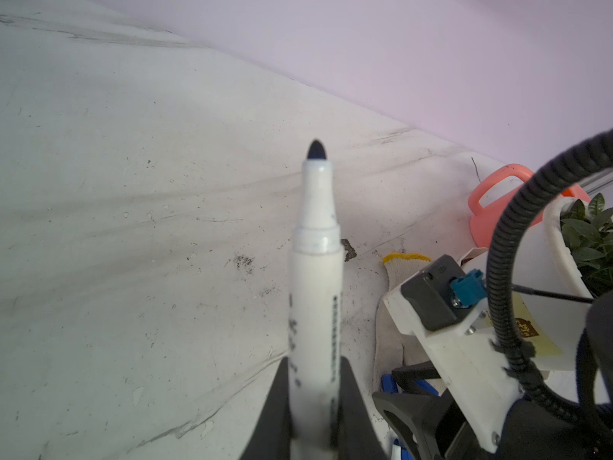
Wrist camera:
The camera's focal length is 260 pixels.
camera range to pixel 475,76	40.5 centimeters
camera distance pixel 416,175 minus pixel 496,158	-12.2 centimeters
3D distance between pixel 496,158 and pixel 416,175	26.9 centimeters
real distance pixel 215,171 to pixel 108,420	22.0 centimeters
